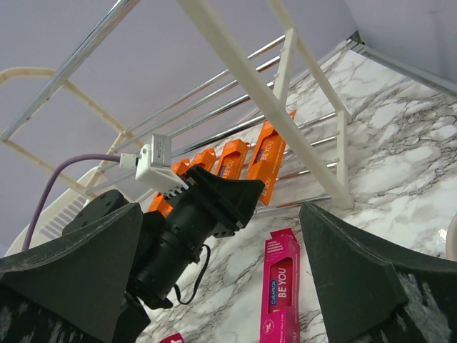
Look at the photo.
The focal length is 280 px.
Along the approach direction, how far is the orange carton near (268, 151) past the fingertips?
23.0 cm
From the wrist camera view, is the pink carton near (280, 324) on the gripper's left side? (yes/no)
No
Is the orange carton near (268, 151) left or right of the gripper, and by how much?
Right: 6.9 cm
